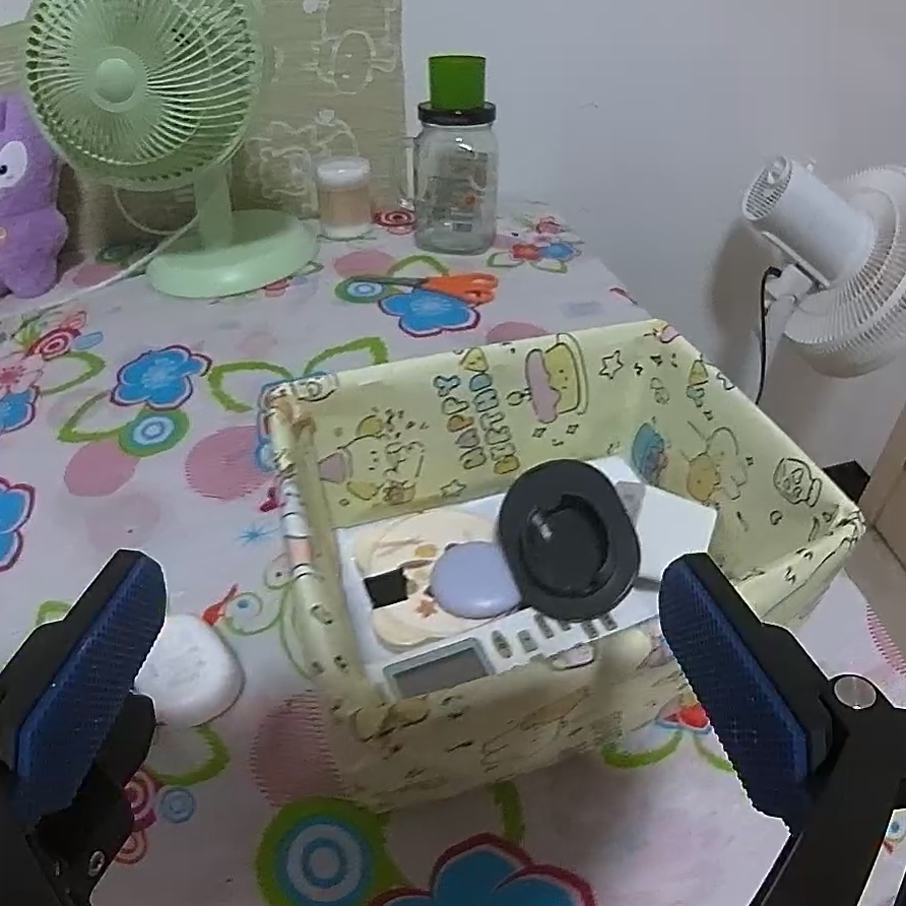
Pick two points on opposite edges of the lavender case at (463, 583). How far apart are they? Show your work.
Actual span ≈ 3.6 cm
Endpoints: (429, 592), (510, 571)
Span in the image = √((510 - 429)² + (592 - 571)²) = 84 px
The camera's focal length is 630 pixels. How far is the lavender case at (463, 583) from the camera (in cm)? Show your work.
Distance = focal length × actual span / span in the image = 630 × 3.6 / 84 = 27.0 cm
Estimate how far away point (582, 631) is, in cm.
23.2
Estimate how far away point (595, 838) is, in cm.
18.4
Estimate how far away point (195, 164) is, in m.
0.459
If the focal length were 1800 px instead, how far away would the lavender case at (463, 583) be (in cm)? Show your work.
Distance = focal length × actual span / span in the image = 1800 × 3.6 / 84 = 77.1 cm
